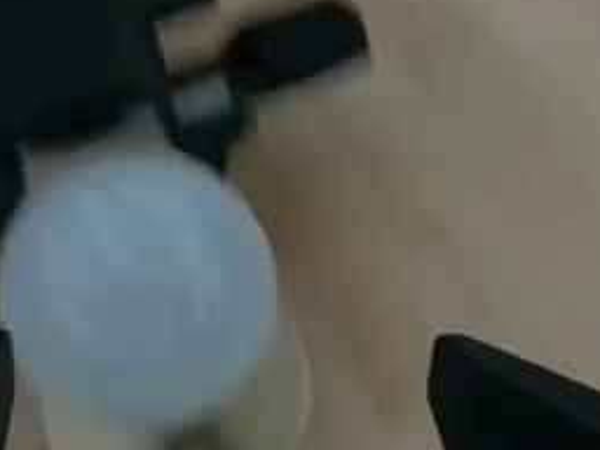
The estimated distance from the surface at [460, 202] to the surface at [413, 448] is 10 centimeters.
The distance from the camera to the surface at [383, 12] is 35 centimeters.
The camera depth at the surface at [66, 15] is 18 centimeters.
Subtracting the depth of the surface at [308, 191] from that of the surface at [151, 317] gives -16 centimeters.
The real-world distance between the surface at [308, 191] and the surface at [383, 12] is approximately 9 centimeters.
